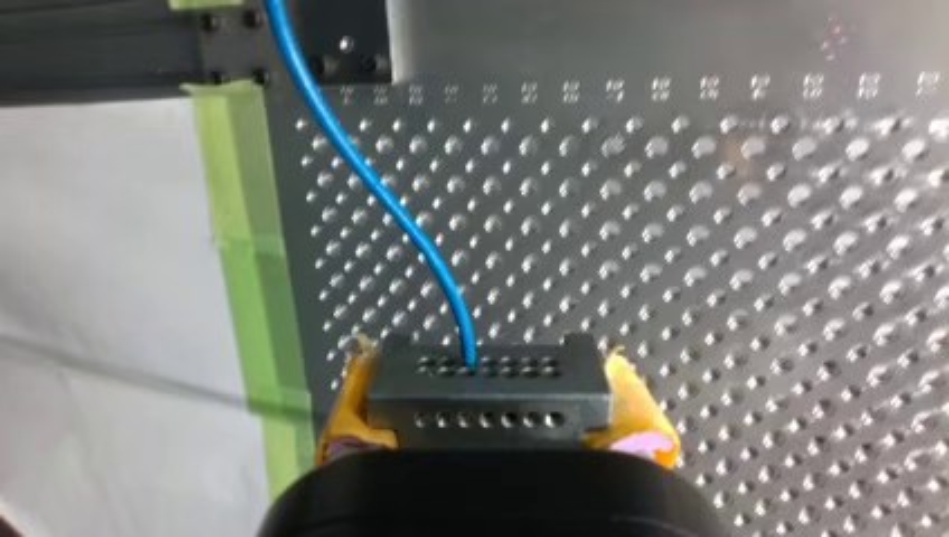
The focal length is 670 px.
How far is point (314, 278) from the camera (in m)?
0.402
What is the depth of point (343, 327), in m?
0.405
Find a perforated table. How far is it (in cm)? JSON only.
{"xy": [728, 224], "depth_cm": 30.3}
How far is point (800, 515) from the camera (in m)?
0.336
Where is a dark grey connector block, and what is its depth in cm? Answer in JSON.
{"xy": [489, 381], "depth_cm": 11.4}
